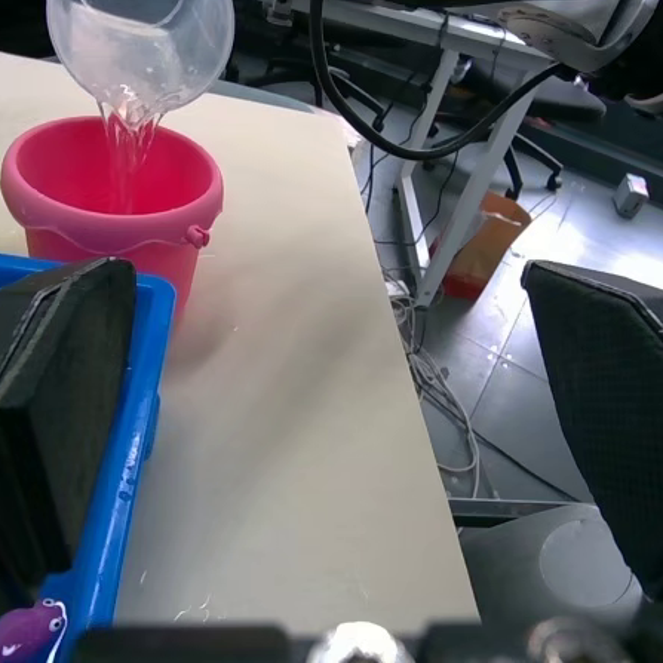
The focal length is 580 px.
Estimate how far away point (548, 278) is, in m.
0.093
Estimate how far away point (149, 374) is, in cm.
21.6
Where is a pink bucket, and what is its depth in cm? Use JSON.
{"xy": [55, 169], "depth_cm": 31.4}
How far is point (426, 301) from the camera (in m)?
1.456
